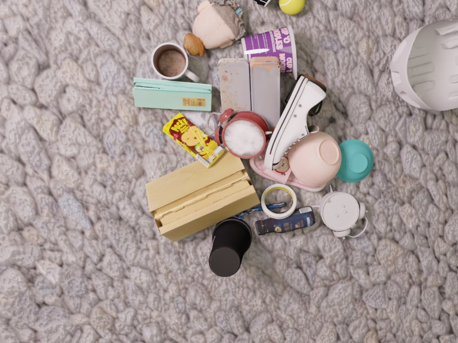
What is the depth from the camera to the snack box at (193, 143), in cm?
114.0
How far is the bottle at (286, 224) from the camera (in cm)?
122.7
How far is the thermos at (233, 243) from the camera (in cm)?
113.0
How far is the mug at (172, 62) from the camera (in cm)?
110.4
